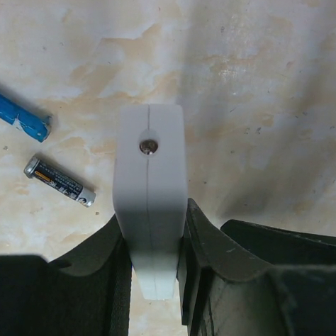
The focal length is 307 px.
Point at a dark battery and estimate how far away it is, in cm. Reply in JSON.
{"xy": [59, 182], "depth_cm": 17.2}
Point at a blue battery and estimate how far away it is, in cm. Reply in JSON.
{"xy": [5, 109], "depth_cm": 14.7}
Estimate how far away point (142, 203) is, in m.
0.079
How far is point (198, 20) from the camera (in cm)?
14.5
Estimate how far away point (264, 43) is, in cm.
15.4
